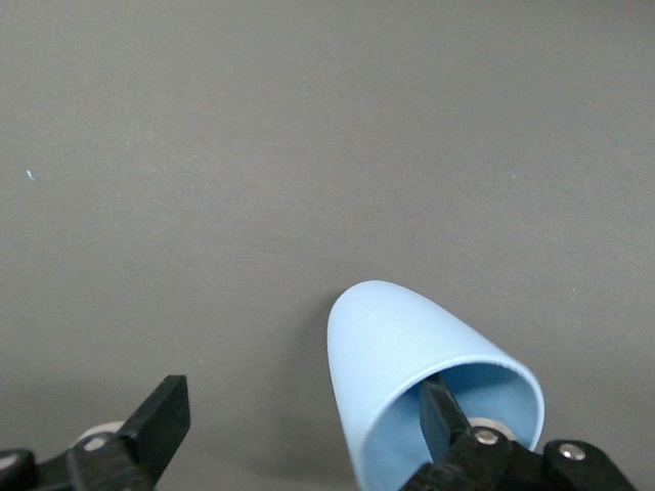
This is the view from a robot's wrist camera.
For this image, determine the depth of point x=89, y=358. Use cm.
25.6 cm.
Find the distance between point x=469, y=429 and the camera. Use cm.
11.0 cm.
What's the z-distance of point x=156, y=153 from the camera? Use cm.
27.5 cm.
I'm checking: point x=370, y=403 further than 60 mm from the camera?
Yep.
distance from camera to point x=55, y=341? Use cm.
25.8 cm.
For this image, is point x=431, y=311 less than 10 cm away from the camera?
Nope.
